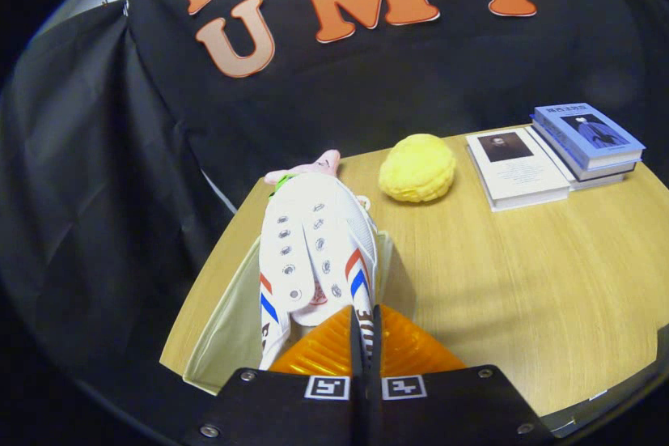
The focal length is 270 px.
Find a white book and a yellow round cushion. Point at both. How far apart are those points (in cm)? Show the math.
White book: pixel (523, 180), depth ≈ 43.9 cm
Yellow round cushion: pixel (415, 174), depth ≈ 47.7 cm
Difference across the image ≈ 20.8 cm
Depth difference = 47.7 − 43.9 = 3.8 cm
Distance = √(difference across the image² + depth difference²) = √(20.8² + 3.8²) = 21.1 cm
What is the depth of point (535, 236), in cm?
37.4
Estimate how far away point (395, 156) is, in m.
0.517
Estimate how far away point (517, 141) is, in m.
0.550
